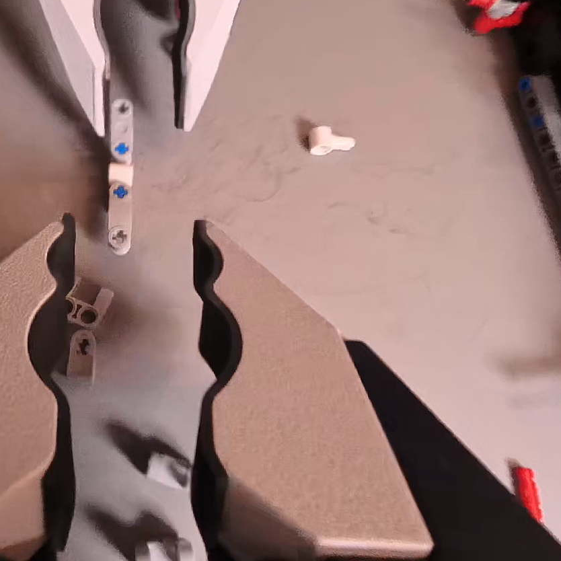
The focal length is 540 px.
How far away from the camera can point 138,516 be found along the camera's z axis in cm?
16.0

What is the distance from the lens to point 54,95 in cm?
19.1

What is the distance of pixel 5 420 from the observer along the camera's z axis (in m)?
0.070

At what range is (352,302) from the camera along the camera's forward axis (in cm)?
20.4

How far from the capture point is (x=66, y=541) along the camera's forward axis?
0.491ft

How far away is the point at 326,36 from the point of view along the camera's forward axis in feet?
0.770

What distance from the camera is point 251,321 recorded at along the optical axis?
10.0 centimetres

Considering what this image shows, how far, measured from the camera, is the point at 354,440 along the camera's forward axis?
81 millimetres

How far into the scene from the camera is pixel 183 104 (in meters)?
0.176

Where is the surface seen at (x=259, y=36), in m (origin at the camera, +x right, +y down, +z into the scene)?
(-0.012, -0.099, 0.225)
